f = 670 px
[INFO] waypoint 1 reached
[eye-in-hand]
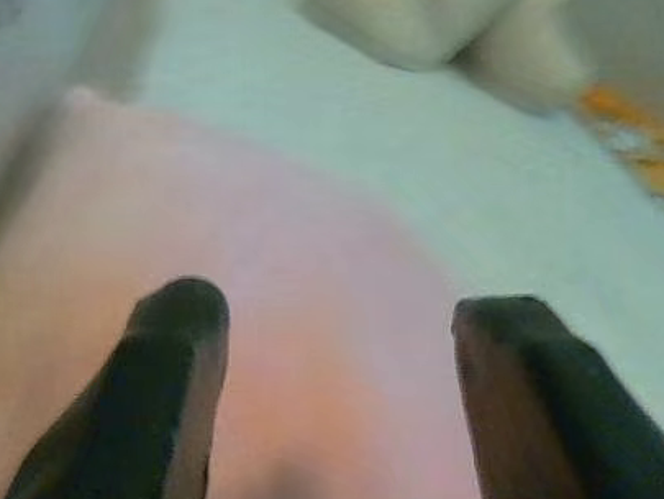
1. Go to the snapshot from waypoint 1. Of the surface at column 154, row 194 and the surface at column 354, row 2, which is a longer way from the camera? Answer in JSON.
{"estimate": "surface at column 354, row 2"}
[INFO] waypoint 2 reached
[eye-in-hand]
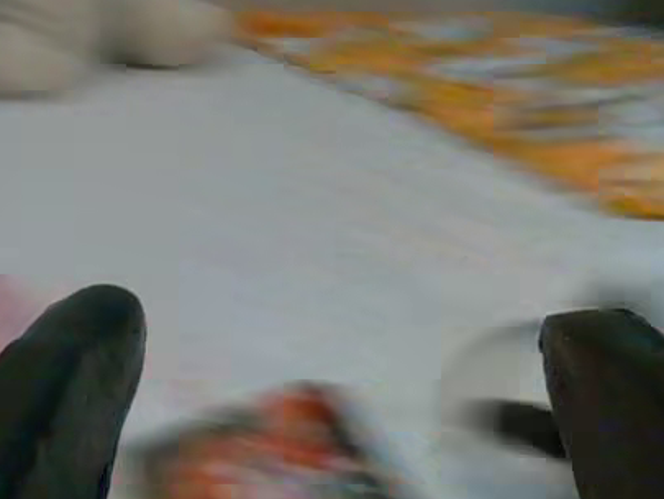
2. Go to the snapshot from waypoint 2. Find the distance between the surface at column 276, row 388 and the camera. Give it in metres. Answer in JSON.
{"estimate_m": 0.44}
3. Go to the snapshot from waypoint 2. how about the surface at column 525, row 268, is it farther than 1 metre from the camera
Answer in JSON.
{"estimate": false}
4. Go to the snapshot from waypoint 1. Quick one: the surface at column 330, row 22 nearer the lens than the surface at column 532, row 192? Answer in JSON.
{"estimate": false}
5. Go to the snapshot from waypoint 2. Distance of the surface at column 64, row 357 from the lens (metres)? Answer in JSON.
{"estimate_m": 0.07}
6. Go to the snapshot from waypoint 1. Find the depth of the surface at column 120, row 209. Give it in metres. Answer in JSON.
{"estimate_m": 0.23}
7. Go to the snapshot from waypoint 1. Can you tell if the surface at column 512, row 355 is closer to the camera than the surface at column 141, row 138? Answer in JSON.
{"estimate": true}
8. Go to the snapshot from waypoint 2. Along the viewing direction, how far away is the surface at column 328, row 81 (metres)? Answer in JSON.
{"estimate_m": 0.95}
